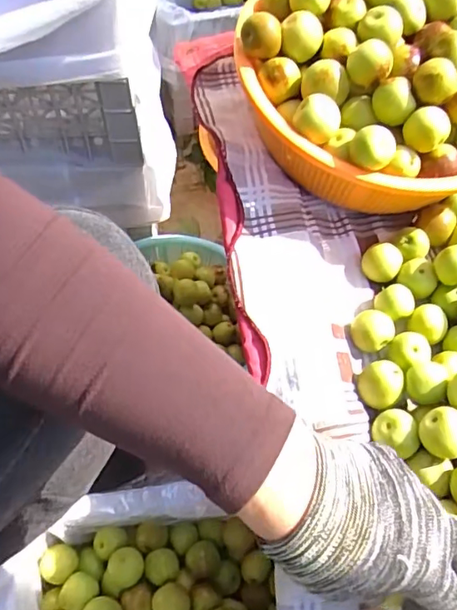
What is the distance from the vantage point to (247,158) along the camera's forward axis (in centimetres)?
46.9

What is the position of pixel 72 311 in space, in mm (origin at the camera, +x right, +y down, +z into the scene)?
(-77, 3, 266)

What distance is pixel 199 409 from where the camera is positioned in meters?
0.265

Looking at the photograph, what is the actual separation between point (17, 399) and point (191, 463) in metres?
0.105

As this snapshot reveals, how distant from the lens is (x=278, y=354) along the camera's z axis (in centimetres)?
39.7

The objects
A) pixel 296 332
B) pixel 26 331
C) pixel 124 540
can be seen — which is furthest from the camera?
pixel 124 540

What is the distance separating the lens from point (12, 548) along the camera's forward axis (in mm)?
447

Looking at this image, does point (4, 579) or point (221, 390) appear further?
point (4, 579)

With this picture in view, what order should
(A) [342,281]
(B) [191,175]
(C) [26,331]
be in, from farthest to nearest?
(B) [191,175]
(A) [342,281]
(C) [26,331]

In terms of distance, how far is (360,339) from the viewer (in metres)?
0.412

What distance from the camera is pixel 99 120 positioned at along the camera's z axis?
2.092 feet

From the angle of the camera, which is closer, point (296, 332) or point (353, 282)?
point (296, 332)

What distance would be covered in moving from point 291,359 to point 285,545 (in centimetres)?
15.6

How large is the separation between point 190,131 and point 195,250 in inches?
13.29

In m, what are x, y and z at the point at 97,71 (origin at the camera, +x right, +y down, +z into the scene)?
(-0.134, -0.240, 0.552)

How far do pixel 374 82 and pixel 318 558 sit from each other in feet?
1.112

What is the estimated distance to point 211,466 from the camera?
0.849ft

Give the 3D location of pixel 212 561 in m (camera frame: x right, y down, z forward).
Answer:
(-0.015, 0.250, 0.524)

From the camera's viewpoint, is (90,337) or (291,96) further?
(291,96)

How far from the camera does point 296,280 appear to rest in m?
0.421

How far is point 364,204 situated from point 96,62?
30.5 centimetres

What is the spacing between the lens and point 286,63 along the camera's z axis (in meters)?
0.430

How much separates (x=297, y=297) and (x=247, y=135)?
0.562 feet
